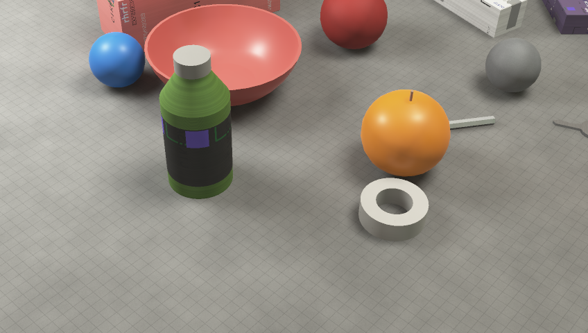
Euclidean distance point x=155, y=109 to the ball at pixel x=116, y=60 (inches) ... 2.4
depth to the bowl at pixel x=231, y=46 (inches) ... 32.6
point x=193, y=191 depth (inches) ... 26.1
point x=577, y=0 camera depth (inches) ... 35.3
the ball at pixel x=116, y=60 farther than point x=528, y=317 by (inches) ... 6.5
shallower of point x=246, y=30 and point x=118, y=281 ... point x=118, y=281
